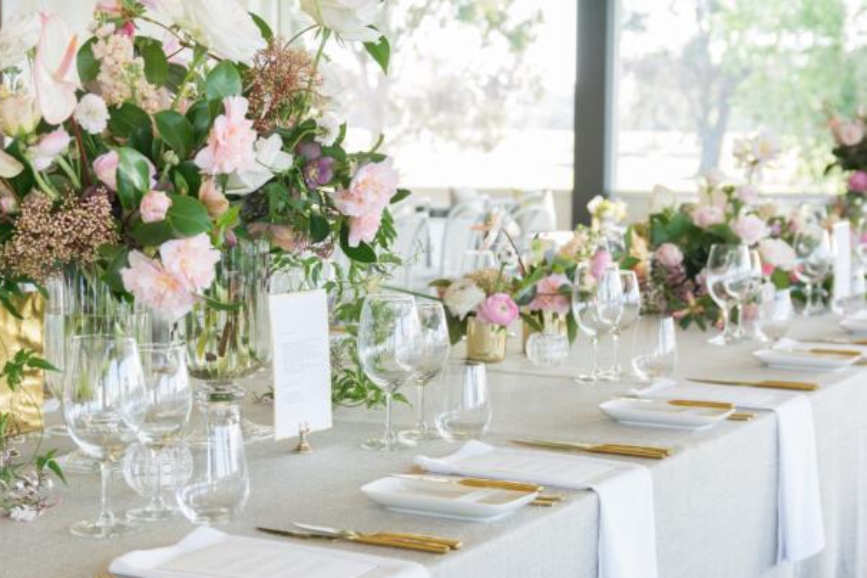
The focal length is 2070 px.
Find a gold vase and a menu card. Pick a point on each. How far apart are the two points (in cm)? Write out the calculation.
Gold vase: at (3, 350), depth ≈ 245.8 cm
Menu card: at (301, 362), depth ≈ 238.7 cm
Gap in the image plane ≈ 35.6 cm
Depth gap = 245.8 - 238.7 = 7.1 cm
Distance = sqrt(gap in the image plane^2 + depth gap^2) = sqrt(35.6^2 + 7.1^2) = 36.3 cm
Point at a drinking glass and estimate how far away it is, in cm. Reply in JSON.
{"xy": [103, 412], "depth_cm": 197.1}
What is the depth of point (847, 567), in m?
3.200
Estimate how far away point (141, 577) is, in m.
1.872
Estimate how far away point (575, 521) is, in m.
2.175
